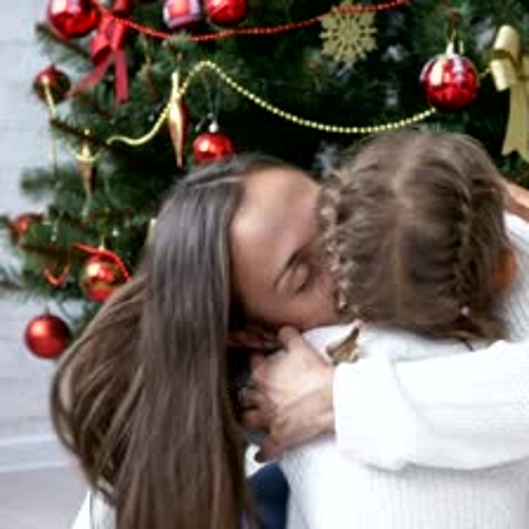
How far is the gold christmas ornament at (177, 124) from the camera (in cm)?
228.9
